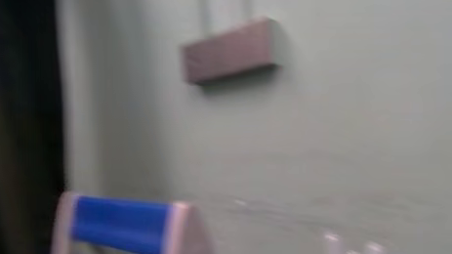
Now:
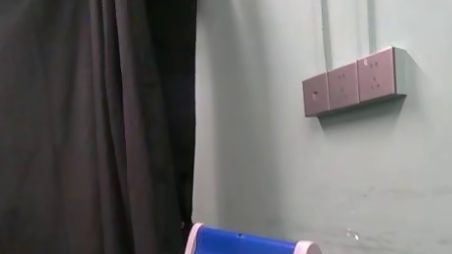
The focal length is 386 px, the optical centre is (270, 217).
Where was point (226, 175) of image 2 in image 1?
[106, 144]
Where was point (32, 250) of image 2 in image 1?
out of view
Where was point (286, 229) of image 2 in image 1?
[170, 197]
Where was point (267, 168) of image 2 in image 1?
[150, 136]
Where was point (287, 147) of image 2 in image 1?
[169, 114]
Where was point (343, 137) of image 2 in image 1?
[223, 104]
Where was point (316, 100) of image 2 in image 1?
[197, 66]
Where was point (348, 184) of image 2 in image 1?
[229, 150]
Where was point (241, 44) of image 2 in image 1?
[113, 1]
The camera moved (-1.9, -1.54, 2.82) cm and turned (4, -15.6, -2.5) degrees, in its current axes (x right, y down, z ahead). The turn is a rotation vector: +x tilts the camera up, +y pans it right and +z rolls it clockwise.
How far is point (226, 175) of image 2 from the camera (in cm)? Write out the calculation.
Match in image 1: (106, 144)
Lens distortion: small
Without the rotation = (106, 144) rotated by (-4, 15.6, 2.5) degrees = (223, 172)
Disparity in x = 223 - 226 = -3 px, too small to triangulate
Depth by eye: about 133.0 cm
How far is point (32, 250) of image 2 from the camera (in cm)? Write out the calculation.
Match in image 1: out of view, so can't triangulate
Depth by eye: about 115.6 cm
